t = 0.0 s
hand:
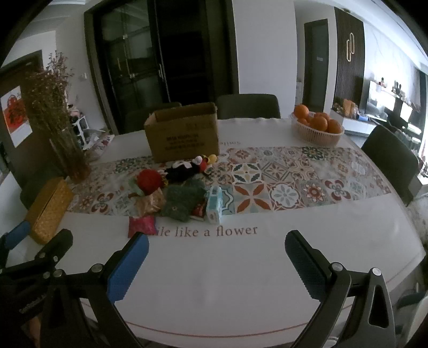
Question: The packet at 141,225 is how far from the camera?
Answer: 13.8 inches

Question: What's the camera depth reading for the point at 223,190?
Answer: 17.5 inches

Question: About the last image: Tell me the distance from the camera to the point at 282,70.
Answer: 48.5 inches

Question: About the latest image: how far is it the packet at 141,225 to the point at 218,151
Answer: 13.3 inches

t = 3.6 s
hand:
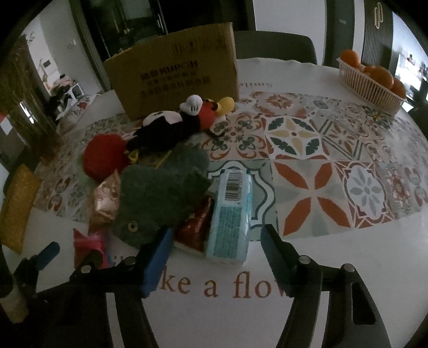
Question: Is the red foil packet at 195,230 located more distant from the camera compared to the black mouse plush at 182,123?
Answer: no

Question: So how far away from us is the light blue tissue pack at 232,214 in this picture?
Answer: 4.4 inches

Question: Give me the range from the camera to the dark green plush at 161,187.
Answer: 5.8 inches

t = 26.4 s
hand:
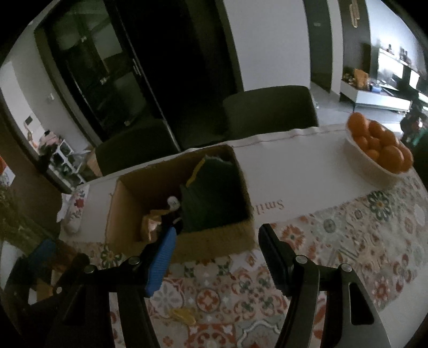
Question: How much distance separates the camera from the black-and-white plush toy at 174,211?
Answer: 11.3 inches

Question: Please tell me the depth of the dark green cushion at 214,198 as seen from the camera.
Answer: 10.7 inches

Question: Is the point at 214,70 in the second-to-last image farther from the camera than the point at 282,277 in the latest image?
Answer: yes

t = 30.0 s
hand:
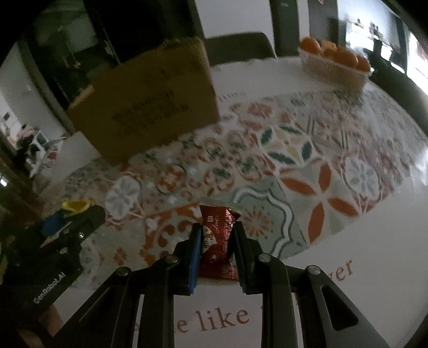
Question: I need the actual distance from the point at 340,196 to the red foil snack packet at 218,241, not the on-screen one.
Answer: 6.9 inches

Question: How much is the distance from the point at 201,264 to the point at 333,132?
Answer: 11.5 inches

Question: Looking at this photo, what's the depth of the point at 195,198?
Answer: 8.4 inches

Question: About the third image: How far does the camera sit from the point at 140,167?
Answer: 22.1 inches

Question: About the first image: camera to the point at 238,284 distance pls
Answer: 10.4 inches

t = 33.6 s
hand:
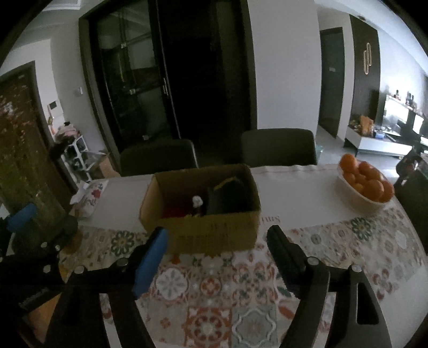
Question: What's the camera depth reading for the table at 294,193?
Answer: 19.9 inches

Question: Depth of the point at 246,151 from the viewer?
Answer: 26.0 inches

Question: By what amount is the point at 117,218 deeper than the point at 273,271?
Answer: 6.8 inches

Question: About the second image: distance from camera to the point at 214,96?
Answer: 10.7 inches

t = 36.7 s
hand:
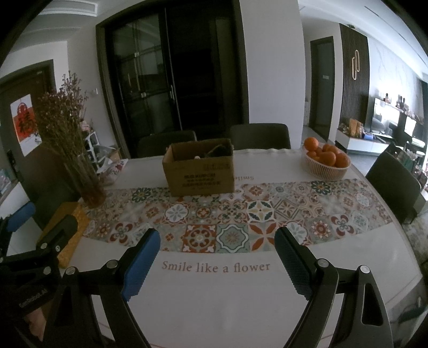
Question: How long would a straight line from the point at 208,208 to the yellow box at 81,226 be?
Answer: 20.3 inches

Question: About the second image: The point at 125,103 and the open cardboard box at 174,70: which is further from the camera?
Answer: the point at 125,103

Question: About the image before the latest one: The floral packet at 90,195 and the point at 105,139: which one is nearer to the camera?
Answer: the floral packet at 90,195

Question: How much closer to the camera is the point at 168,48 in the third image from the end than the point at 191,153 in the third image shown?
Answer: 5.2 inches

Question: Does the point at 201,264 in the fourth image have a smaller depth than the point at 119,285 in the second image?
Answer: no

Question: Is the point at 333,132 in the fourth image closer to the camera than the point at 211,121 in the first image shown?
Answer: yes

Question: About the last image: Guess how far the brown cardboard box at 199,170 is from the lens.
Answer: 21.1 inches

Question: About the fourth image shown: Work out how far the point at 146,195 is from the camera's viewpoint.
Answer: 9.1 inches

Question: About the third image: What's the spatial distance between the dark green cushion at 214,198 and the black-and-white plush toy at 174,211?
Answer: 3.1 inches

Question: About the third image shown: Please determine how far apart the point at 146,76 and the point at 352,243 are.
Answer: 61.4 inches

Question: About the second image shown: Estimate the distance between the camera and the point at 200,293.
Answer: 5.1 inches

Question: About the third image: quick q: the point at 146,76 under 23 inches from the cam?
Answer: no

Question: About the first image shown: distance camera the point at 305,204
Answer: 15.0 inches

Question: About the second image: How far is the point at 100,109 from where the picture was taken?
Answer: 16.8 inches

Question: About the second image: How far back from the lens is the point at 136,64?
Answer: 7.9 inches

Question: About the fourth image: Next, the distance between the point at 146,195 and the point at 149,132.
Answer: 4.3 inches

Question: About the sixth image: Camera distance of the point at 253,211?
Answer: 20.4 inches

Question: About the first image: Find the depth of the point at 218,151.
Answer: 21.6 inches

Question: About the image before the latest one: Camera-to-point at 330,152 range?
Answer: 80.2 inches

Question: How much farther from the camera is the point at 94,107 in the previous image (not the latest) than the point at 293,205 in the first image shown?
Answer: 32.3 inches

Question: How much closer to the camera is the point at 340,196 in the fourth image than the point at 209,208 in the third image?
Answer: 3.6 inches

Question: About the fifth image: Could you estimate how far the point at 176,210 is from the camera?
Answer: 16.5 inches

